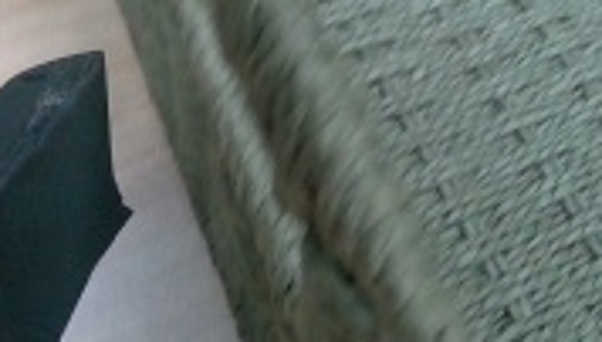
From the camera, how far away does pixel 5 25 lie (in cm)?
19.9

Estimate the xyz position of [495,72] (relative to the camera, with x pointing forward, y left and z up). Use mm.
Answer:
(202, -54, 27)

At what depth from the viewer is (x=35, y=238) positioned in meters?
0.078

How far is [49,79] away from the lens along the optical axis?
0.293 feet

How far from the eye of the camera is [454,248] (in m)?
0.180

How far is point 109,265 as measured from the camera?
17.5 centimetres

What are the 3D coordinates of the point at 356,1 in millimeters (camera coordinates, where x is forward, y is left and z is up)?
(208, -16, 49)

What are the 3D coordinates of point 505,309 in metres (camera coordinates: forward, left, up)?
(0.175, -0.047, -0.032)

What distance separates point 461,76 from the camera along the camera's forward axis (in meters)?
0.201

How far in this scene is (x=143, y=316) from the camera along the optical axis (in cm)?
17.1

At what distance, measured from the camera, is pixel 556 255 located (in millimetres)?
182

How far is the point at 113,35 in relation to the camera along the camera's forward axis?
201mm
